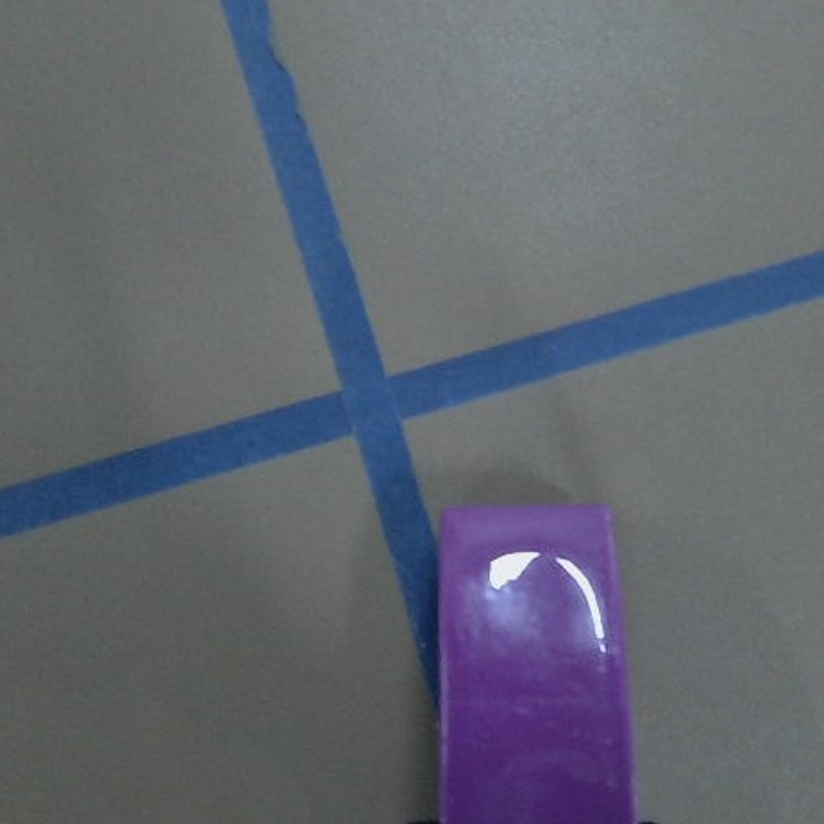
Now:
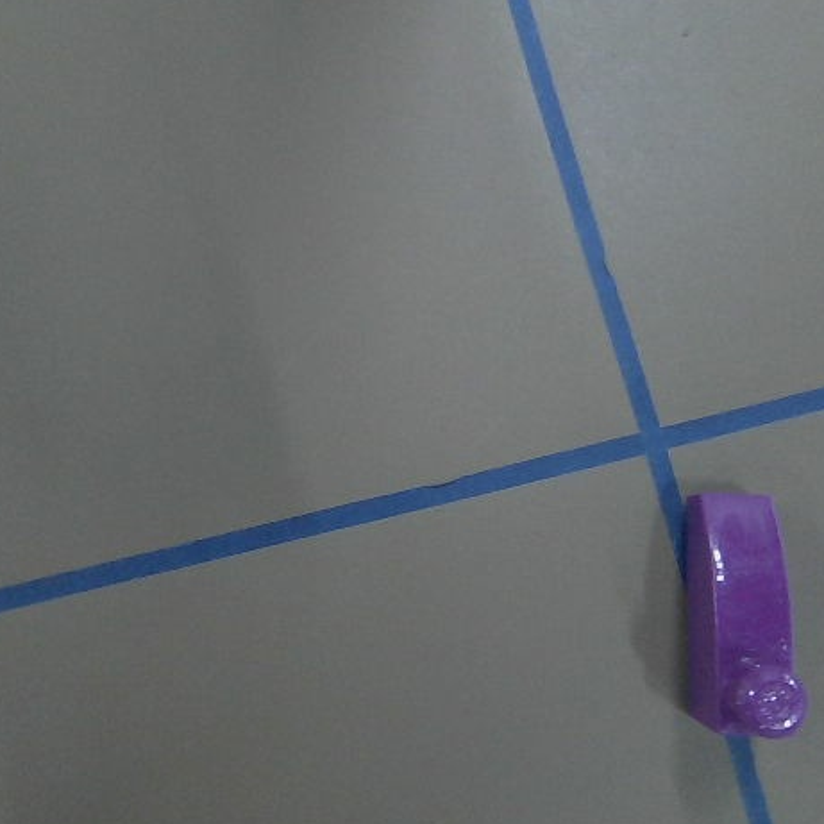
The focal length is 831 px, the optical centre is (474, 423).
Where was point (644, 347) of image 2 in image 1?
[351, 212]
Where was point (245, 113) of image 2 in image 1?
out of view
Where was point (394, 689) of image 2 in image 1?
out of view
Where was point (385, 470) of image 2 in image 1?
out of view
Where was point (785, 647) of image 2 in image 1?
out of view
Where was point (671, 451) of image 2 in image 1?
[406, 423]
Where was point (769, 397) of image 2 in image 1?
[612, 304]
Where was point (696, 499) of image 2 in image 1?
[438, 531]
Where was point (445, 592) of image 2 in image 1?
out of view
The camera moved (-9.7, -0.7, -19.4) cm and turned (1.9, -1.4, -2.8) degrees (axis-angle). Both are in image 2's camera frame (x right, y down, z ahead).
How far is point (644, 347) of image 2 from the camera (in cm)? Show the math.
Same point in image 1: (351, 212)
Lens distortion: small
Without the rotation = (351, 212) rotated by (-1.9, 1.4, 2.8) degrees = (382, 237)
Parallax in x = 382 - 644 = -262 px
Pixels from centre = 382 - 474 = -92 px
Depth = (focal length × move right - pixels from centre × move ahead) / parallax = (831 × (-9.7) - (-92) × (-19.4)) / (-262) = (-8060.7 - 1784.8) / (-262) = -9845.5 / (-262) = 37.6 cm
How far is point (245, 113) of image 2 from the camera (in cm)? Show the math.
Same point in image 1: out of view, so can't triangulate
Depth ≈ 39.0 cm
